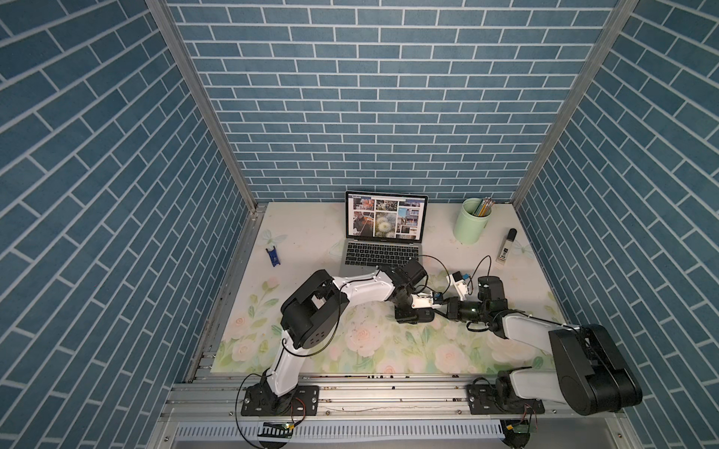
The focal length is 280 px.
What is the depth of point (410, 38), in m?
0.772
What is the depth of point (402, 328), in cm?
88.2
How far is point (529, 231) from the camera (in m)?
1.177
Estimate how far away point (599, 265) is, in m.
0.807
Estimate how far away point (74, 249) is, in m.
0.518
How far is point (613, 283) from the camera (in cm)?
76.3
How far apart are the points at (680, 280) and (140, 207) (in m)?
1.235
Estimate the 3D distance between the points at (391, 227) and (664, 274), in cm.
74.4
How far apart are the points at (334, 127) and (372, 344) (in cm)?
74.2
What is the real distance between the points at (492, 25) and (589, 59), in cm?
32.1
